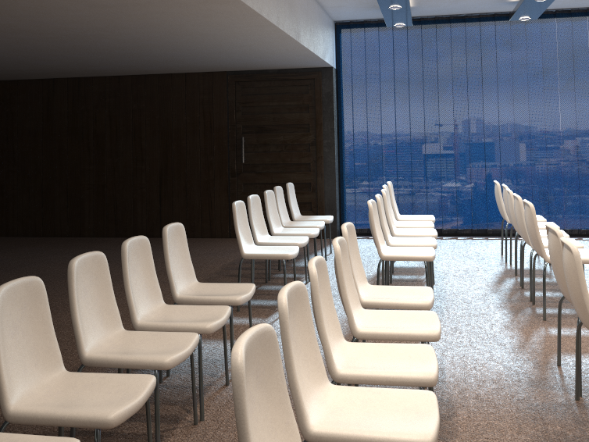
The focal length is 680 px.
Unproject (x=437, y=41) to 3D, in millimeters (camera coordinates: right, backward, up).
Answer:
(2053, -9510, 2539)

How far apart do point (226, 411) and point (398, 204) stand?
6.44m

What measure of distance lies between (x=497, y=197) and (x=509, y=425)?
4686 mm

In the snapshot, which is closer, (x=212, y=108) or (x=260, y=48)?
(x=260, y=48)

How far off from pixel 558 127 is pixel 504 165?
90 centimetres

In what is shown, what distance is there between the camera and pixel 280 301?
2.46m

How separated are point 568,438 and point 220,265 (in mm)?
5098

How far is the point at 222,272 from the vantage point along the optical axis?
764 cm

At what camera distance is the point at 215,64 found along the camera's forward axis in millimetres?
9005

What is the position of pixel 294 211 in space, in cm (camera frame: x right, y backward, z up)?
(0, -858, 13)

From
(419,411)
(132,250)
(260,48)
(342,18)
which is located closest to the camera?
(419,411)

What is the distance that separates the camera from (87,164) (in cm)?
1052

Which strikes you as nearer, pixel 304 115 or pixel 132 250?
pixel 132 250

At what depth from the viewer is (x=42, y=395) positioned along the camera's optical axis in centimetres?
285

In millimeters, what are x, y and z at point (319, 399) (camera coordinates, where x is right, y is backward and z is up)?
(94, -2700, -651)

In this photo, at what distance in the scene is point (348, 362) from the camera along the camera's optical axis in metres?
3.16

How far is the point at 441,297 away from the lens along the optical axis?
6.31m

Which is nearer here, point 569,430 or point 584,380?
point 569,430

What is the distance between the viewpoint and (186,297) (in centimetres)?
440

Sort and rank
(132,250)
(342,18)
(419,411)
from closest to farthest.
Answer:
(419,411) → (132,250) → (342,18)

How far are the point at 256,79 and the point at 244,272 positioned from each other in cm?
344

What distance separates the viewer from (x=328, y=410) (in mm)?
2642

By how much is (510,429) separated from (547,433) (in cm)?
17
